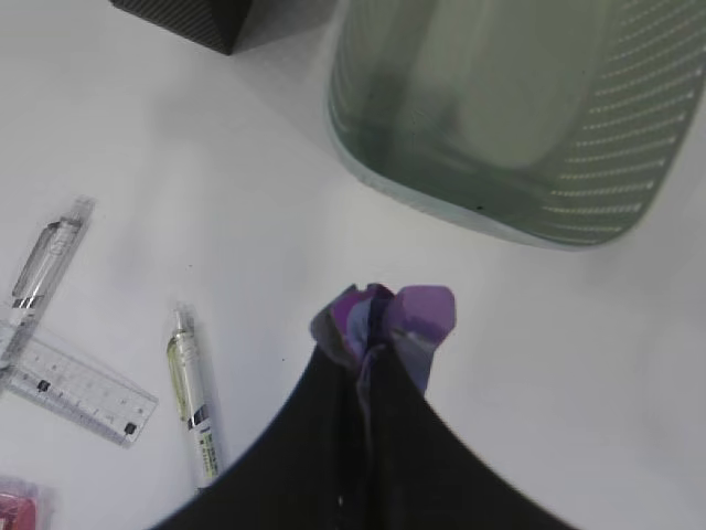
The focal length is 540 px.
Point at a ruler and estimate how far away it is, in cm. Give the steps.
Position in the image: (102, 402)
Edges: (14, 360), (144, 423)
Apparent span = sqrt((144 - 14)^2 + (423 - 360)^2) = 144 px
Actual span: about 7.5 cm
Distance = focal length * actual span / apparent span = 540 * 7.5 / 144 = 28.1 cm
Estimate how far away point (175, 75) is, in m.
0.31
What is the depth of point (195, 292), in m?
0.30
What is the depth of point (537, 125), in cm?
31.9
